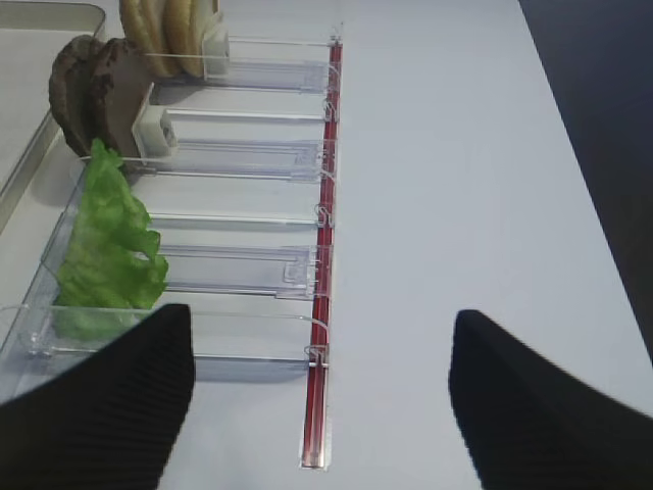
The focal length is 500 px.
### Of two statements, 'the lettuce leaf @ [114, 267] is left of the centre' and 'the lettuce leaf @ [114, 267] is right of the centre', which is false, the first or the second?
the second

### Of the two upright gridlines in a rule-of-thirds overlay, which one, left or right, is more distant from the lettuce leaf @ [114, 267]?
right

